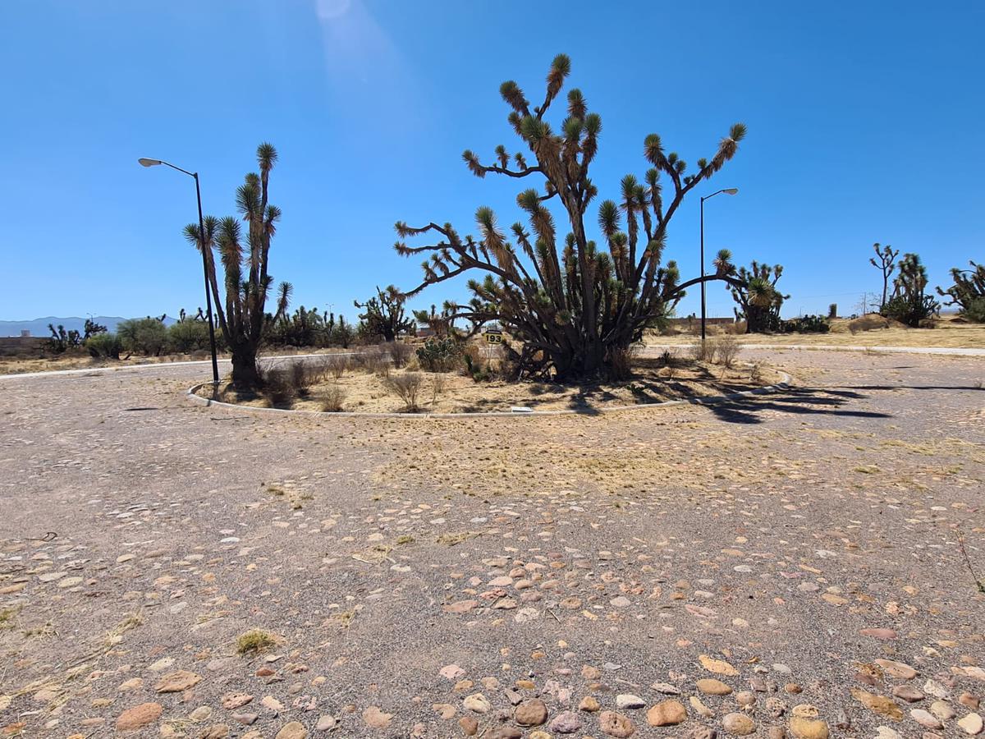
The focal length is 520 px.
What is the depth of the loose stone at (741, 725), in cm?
212.5
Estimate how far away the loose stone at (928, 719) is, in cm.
211.1
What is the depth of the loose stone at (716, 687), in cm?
233.6
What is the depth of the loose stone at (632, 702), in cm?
227.0
